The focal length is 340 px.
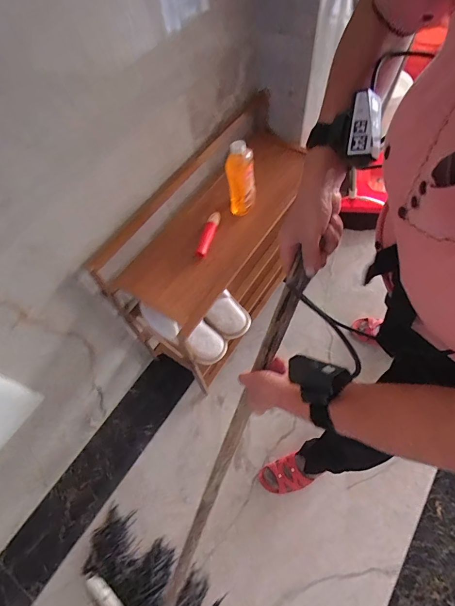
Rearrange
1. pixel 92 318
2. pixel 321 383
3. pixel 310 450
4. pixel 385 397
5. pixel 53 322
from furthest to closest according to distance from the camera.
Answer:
pixel 310 450, pixel 92 318, pixel 53 322, pixel 321 383, pixel 385 397

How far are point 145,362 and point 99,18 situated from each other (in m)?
0.897

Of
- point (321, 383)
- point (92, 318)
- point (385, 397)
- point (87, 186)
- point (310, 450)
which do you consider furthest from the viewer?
point (310, 450)

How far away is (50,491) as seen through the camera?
1004mm

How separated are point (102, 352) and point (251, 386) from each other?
58.0cm

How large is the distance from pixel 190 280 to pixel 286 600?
86.3cm

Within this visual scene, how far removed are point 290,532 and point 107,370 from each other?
2.245 ft

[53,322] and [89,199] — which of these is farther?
[53,322]

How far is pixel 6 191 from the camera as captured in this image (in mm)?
499

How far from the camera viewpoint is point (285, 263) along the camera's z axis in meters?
0.439

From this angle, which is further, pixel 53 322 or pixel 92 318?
pixel 92 318

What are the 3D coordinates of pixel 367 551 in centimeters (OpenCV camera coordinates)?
(37.5, 66.7, 91.3)

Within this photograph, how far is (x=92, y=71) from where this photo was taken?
577mm

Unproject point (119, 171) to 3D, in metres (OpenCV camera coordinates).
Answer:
(-0.214, -0.260, 0.674)

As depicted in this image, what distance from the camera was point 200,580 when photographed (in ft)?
2.946

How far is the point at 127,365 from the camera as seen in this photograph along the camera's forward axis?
3.435 ft

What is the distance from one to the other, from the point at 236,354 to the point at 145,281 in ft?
1.676

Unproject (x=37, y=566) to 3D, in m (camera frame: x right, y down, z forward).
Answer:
(-0.517, 0.719, 0.928)

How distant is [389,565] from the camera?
0.896 m

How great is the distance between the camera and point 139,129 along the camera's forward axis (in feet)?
2.114

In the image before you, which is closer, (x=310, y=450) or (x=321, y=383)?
(x=321, y=383)

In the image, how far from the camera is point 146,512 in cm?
97.9

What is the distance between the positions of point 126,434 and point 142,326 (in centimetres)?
35.5
